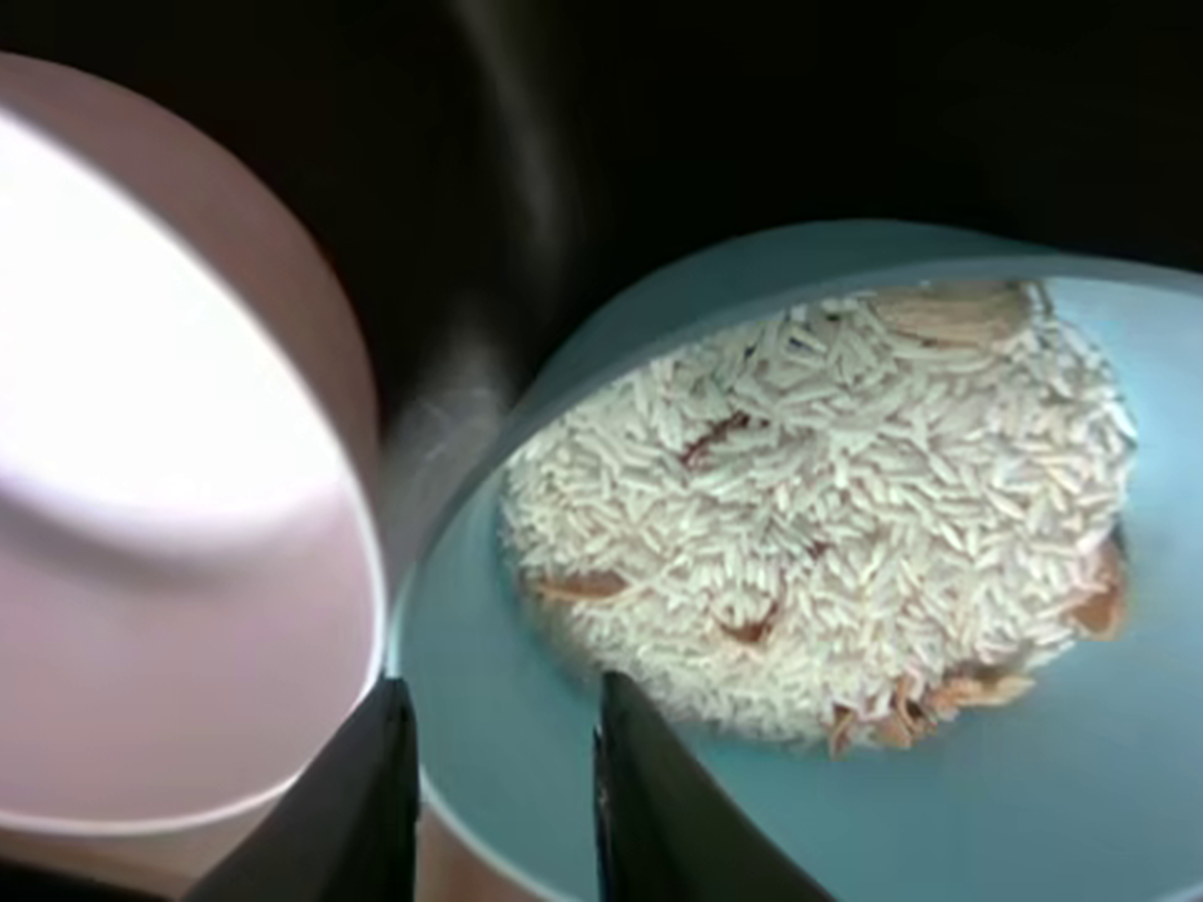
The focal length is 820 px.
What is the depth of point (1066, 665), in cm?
15.1
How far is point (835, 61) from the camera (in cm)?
10.2
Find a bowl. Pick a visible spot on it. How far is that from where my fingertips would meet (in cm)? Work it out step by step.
Where the fingertips would meet: pixel (487, 746), depth ~ 9.5 cm
Bowl: pixel (41, 587), depth ~ 15.7 cm
Forward = object depth - fingertip depth = 15.7 - 9.5 = 6.2 cm
Right of the fingertips ~ -8.7 cm
Down from the fingertips ~ -0.8 cm
Distance = sqrt(forward**2 + right**2 + down**2) = sqrt(6.2**2 + (-8.7)**2 + (-0.8)**2) = 10.7 cm
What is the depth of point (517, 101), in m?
0.11
